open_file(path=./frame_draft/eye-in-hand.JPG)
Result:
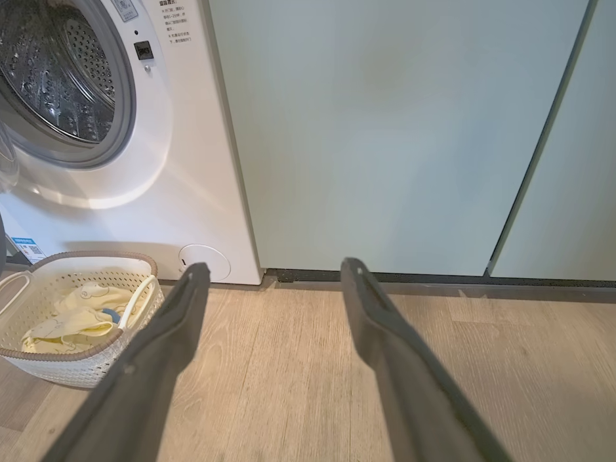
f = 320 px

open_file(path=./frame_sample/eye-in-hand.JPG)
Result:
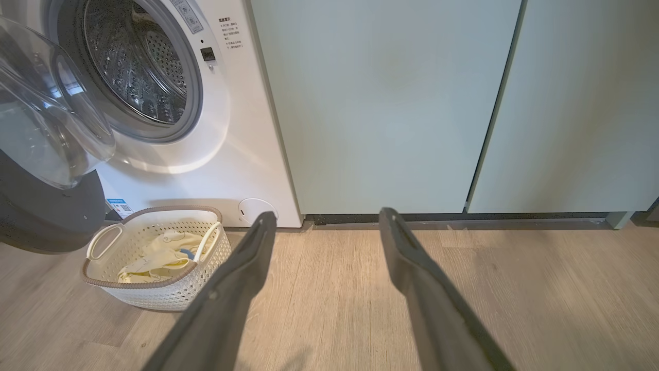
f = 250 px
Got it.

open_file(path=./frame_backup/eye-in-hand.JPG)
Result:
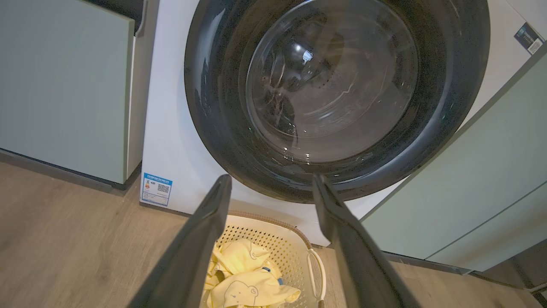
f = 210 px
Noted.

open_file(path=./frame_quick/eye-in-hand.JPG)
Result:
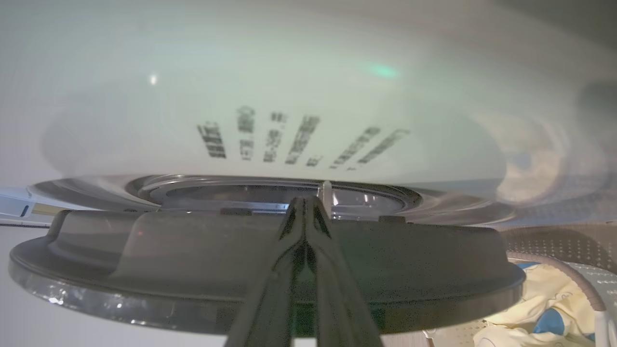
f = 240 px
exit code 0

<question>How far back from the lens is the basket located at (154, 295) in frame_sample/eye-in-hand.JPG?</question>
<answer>about 0.515 m</answer>
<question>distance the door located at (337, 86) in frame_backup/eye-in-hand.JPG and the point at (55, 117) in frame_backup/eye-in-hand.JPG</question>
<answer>about 0.556 m</answer>
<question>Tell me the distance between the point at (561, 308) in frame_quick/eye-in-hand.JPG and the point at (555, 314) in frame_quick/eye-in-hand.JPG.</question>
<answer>about 0.014 m</answer>
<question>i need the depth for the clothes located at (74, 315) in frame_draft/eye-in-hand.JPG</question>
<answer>about 0.516 m</answer>
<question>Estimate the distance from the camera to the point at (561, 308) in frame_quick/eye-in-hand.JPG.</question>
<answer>about 0.332 m</answer>
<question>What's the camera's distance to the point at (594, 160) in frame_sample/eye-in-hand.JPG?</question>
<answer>about 0.499 m</answer>
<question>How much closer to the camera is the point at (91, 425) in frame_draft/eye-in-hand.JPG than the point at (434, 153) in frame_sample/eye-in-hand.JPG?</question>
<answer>0.475 m</answer>
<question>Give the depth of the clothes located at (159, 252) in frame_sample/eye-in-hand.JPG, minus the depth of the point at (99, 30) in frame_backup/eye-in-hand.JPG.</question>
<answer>0.261 m</answer>
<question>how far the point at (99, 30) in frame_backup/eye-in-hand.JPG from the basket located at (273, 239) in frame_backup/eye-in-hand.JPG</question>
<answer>about 0.567 m</answer>
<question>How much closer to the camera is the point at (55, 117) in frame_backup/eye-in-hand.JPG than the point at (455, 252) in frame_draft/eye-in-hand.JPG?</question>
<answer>0.185 m</answer>
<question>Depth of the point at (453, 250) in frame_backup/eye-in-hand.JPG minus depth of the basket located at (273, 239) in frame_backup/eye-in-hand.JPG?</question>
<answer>about 0.200 m</answer>
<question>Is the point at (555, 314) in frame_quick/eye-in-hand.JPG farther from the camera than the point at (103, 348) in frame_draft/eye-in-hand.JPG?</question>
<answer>nope</answer>
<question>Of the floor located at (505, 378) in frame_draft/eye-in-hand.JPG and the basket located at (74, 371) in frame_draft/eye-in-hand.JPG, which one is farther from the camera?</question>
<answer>the floor</answer>
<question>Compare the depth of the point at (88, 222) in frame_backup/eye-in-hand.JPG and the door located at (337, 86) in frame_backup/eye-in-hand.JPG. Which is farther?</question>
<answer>the point at (88, 222) in frame_backup/eye-in-hand.JPG</answer>
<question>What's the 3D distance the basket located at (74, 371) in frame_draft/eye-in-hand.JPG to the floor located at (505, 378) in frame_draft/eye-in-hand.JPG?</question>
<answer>about 0.690 m</answer>
